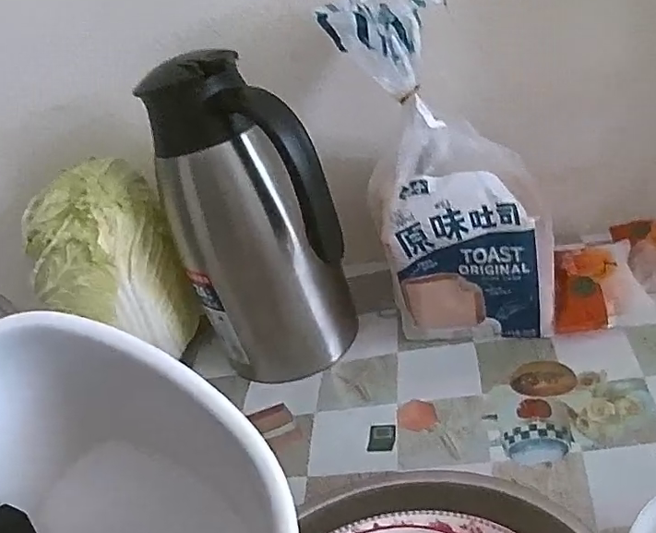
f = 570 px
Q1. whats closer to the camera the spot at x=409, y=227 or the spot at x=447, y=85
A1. The spot at x=409, y=227

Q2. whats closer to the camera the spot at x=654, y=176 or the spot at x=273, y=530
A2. The spot at x=273, y=530

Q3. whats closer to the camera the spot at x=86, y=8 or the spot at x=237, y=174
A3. The spot at x=237, y=174

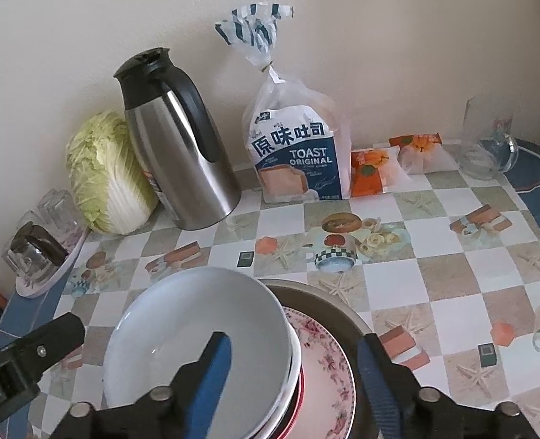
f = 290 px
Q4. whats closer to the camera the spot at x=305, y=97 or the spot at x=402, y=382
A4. The spot at x=402, y=382

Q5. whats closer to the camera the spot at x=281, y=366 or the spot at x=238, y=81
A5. The spot at x=281, y=366

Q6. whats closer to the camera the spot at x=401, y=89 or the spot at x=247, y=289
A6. The spot at x=247, y=289

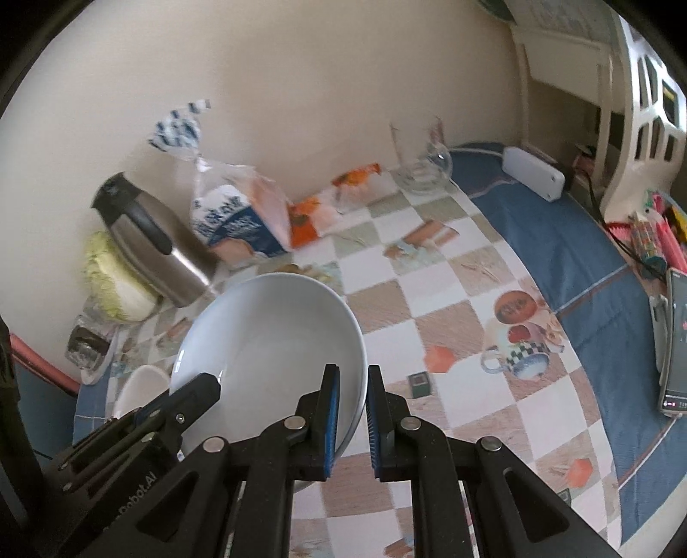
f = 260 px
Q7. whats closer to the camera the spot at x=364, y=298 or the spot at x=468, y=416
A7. The spot at x=468, y=416

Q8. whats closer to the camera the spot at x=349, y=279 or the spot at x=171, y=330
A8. The spot at x=349, y=279

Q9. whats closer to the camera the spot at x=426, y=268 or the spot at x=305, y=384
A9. The spot at x=305, y=384

